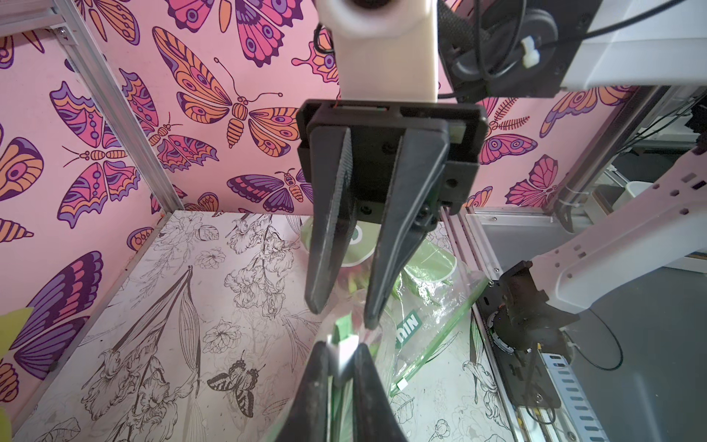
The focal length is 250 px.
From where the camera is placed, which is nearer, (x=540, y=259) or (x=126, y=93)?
(x=540, y=259)

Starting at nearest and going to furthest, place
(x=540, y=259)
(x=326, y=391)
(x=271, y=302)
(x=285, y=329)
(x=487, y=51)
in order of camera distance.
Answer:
1. (x=326, y=391)
2. (x=487, y=51)
3. (x=540, y=259)
4. (x=285, y=329)
5. (x=271, y=302)

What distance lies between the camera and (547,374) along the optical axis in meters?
0.39

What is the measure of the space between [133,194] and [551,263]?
0.81 m

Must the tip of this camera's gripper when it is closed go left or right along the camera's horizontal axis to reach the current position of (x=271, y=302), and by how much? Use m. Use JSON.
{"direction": "left", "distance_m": 0.138}

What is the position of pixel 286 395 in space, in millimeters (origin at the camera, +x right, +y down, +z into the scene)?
(-85, 259, 382)

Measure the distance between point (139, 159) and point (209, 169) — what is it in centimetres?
14.7

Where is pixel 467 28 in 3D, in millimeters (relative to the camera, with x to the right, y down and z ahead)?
(82, -114, 161)

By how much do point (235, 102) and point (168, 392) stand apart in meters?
0.49

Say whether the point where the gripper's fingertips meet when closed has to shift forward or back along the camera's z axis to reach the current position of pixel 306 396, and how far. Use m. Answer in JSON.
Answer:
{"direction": "back", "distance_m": 0.029}

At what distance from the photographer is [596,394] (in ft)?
1.27

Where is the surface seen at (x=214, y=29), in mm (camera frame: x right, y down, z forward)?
(-221, -303, 429)

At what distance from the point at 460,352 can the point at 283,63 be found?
57.4cm

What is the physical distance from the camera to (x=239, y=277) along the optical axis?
1.712 feet

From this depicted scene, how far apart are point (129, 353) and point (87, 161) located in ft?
1.14

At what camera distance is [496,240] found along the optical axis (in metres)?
0.59

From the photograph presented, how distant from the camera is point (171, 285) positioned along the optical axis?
1.664ft

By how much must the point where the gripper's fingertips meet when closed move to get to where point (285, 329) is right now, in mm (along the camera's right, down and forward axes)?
(-103, 141, 355)

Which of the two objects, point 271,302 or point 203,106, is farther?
point 203,106

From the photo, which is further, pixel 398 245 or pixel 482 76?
pixel 482 76

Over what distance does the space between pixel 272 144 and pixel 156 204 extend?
353 mm

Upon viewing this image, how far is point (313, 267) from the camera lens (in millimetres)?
104

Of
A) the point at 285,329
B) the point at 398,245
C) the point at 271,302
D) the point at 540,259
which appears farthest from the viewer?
the point at 271,302

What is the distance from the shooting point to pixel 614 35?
0.495ft

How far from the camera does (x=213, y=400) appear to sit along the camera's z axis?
1.235 feet

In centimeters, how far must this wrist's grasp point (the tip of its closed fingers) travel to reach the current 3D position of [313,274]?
3.1

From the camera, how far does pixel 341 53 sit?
4.76 inches
